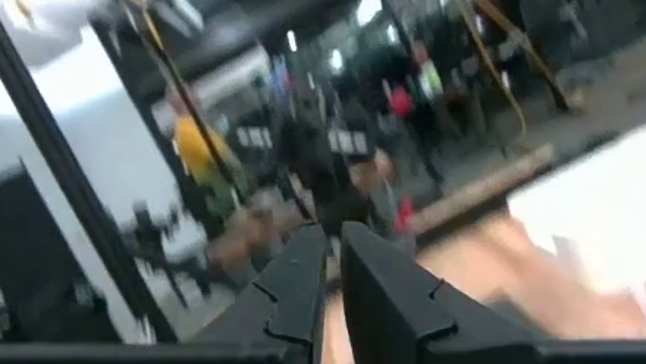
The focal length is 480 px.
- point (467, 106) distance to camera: 180.4 in
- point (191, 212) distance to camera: 107.6 in
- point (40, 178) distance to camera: 122.6 in
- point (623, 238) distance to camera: 17.0 in
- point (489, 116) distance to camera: 182.3 in
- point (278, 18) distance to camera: 169.6 in
